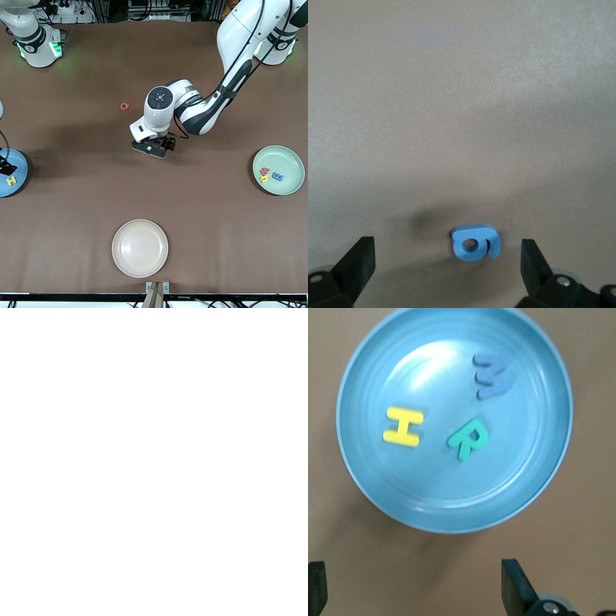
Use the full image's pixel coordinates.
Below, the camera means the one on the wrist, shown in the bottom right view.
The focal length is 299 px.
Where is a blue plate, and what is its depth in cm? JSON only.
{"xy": [364, 473], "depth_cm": 25.8}
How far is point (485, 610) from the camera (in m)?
0.322
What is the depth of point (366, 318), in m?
0.247
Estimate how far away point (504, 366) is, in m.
0.256
